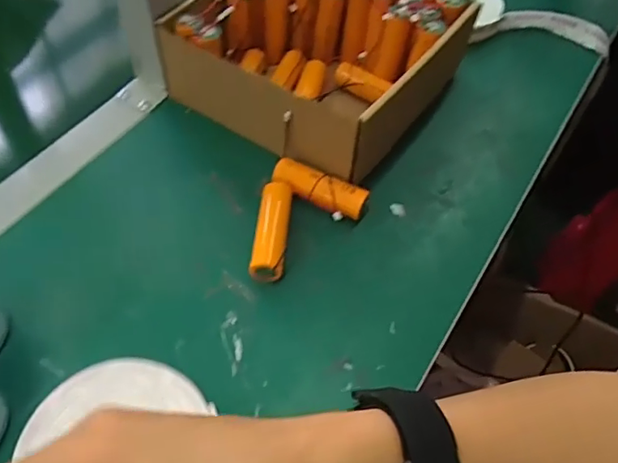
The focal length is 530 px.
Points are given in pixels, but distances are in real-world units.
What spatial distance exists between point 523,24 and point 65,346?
510mm

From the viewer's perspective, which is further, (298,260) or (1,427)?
(298,260)

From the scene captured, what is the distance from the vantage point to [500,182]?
432mm

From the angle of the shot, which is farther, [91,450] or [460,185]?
[460,185]

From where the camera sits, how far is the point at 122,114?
1.504 ft

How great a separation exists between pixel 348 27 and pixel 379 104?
0.146 meters

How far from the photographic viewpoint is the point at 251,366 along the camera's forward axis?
0.327 metres

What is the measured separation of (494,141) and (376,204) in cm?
13.5

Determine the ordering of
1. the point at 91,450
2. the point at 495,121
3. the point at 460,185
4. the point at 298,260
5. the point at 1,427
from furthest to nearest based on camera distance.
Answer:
1. the point at 495,121
2. the point at 460,185
3. the point at 298,260
4. the point at 1,427
5. the point at 91,450

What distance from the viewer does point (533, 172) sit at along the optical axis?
0.437m

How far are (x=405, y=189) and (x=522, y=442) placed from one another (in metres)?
0.221

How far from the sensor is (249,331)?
0.340m

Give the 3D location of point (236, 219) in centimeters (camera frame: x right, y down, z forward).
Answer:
(-5.5, -0.9, 39.8)

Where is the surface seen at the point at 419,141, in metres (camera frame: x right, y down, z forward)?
(0.093, -0.076, 0.459)

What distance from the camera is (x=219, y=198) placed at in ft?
1.346

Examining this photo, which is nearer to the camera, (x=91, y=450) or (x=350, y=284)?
(x=91, y=450)

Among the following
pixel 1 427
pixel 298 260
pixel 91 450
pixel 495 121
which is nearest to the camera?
pixel 91 450

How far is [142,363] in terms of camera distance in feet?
0.995

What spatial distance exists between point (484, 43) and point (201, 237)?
360 mm

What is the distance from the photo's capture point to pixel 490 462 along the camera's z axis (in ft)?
0.770

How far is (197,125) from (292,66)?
0.100 m

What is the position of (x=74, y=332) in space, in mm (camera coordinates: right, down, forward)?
(-151, 65, 336)

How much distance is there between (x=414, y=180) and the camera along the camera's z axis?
0.430 m
